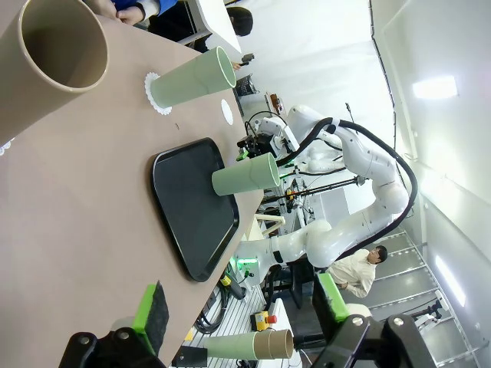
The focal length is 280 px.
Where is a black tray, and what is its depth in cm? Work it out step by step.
Location: (200, 218)
Endpoints: (178, 147), (216, 262)
Size in pixels = sqrt((216 - 178)^2 + (262 - 147)^2) = 121 px
Real size: about 26.3 cm
Depth = focal length * real size / size in pixels = 280 * 26.3 / 121 = 60.9 cm
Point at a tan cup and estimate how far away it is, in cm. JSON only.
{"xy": [54, 45], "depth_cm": 17.5}
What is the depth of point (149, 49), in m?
0.54
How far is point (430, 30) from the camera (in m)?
2.06
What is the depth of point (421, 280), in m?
3.16
